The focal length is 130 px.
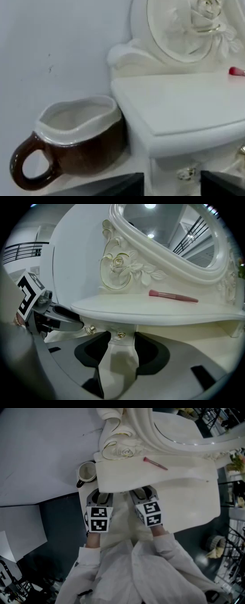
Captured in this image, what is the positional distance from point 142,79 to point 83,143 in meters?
0.094

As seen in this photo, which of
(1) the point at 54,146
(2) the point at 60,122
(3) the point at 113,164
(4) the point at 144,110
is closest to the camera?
(4) the point at 144,110

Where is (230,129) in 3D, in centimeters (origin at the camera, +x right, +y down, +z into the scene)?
(5.8, 1.8, 5.6)

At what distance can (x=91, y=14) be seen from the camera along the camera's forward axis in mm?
167

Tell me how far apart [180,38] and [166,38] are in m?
0.023

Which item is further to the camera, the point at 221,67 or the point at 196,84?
the point at 221,67

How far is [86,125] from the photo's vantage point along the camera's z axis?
12.1cm

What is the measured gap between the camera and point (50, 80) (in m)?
0.183

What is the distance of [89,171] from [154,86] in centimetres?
11.5

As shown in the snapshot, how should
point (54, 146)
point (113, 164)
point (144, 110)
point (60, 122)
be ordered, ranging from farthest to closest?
point (60, 122), point (113, 164), point (54, 146), point (144, 110)

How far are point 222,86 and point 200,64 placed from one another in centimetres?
8.2

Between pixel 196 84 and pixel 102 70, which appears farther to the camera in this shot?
pixel 102 70

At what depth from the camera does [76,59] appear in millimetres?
182

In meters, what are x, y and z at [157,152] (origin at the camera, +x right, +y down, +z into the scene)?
(0.015, 0.026, 0.059)

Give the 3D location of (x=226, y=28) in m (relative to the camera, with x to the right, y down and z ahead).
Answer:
(0.167, -0.129, 0.171)

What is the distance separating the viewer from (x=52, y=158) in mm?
125

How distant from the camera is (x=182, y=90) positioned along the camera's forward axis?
12.1 cm

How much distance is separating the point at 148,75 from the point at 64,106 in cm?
11.8

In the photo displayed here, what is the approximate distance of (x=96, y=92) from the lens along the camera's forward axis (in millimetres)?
198

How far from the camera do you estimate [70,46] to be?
0.175 meters

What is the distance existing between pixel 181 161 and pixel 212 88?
0.263 feet

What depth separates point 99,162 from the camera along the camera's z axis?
0.450 ft

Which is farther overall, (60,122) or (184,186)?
(60,122)
